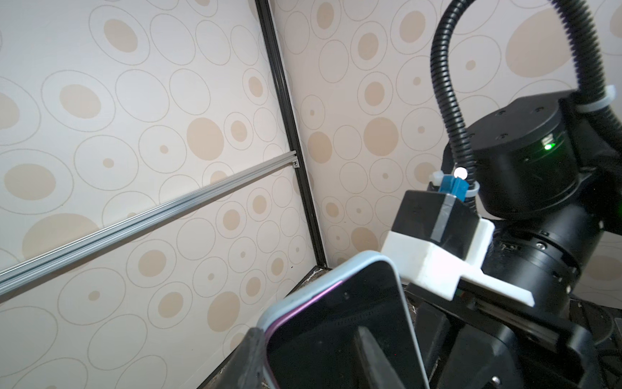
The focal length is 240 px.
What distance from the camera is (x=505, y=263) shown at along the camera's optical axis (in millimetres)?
170

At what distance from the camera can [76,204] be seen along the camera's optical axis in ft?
1.498

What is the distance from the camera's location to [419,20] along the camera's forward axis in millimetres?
583

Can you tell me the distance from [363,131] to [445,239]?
66.8 cm

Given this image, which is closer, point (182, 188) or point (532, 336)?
point (532, 336)

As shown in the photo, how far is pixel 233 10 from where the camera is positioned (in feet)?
2.427

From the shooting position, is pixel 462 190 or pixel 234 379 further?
pixel 462 190

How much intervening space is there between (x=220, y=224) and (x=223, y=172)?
143mm

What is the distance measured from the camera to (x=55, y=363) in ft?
1.412

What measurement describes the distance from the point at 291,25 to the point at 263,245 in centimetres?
67.4

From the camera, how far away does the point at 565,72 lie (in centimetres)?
47.2

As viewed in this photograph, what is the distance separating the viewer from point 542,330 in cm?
13.1

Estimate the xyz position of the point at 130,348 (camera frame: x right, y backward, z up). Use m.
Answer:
(-0.401, -0.521, -0.320)

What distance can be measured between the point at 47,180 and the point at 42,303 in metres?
0.206

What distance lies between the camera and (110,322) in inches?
19.48

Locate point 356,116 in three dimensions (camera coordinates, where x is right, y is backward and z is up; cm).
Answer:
(13.8, -74.8, 22.2)

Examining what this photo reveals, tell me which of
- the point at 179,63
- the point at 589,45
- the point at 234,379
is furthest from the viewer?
the point at 179,63

